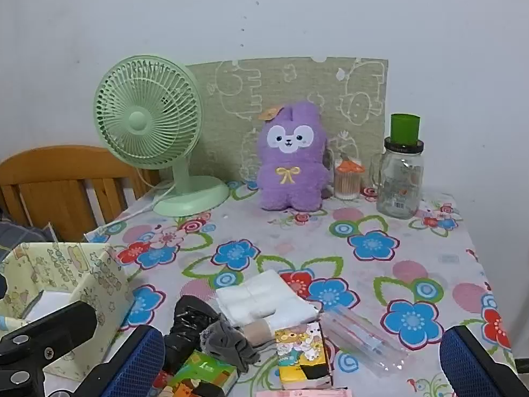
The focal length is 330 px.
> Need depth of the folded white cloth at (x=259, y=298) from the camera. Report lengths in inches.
around 15.3 in
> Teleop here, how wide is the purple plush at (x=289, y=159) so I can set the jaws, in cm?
around 12.6 cm
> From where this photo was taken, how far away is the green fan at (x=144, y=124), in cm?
around 48.6 cm
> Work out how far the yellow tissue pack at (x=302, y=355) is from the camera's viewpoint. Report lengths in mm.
around 318 mm
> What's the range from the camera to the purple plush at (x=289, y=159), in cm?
around 60.2 cm
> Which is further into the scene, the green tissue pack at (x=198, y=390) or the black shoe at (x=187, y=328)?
the black shoe
